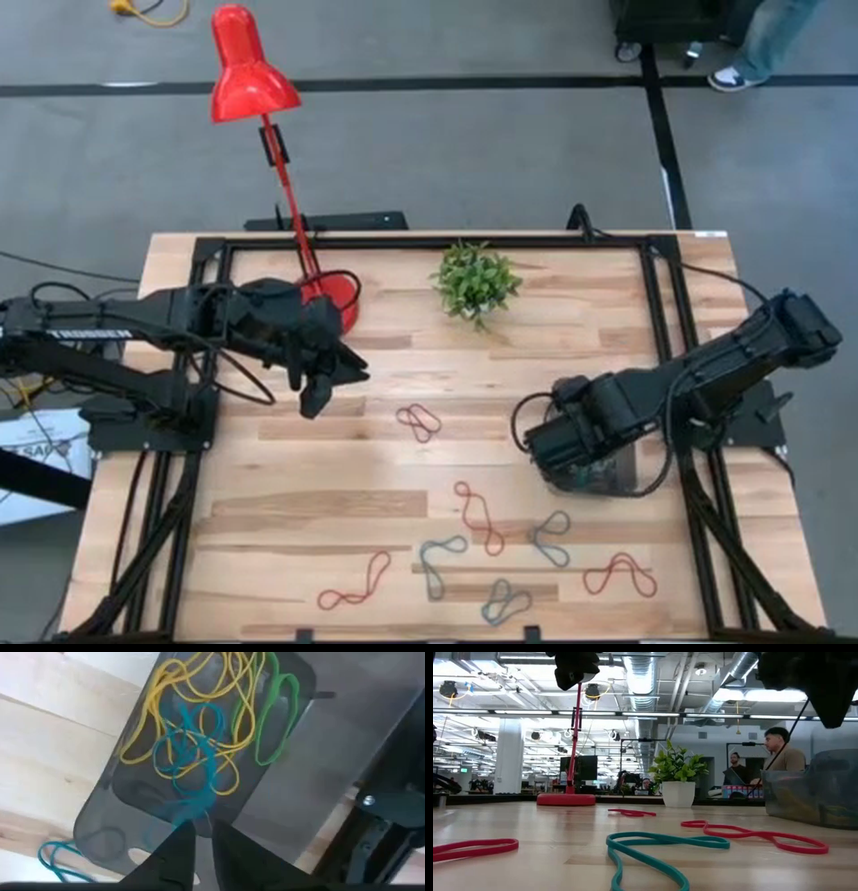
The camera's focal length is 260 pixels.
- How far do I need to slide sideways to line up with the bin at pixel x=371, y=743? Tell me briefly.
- I'd say 170mm to the right.
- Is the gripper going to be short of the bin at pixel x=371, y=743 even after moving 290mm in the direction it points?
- no
